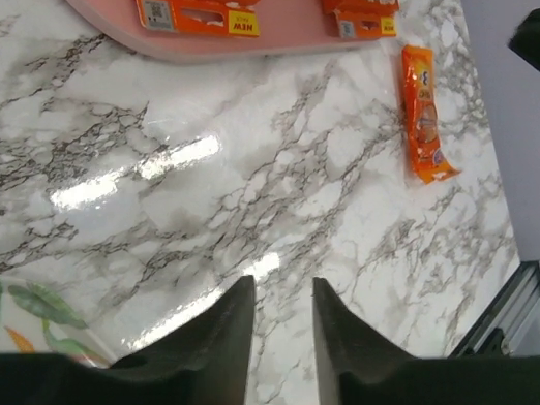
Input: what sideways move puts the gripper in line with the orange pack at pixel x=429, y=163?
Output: 176 millimetres right
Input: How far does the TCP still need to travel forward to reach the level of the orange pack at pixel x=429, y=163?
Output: about 330 millimetres
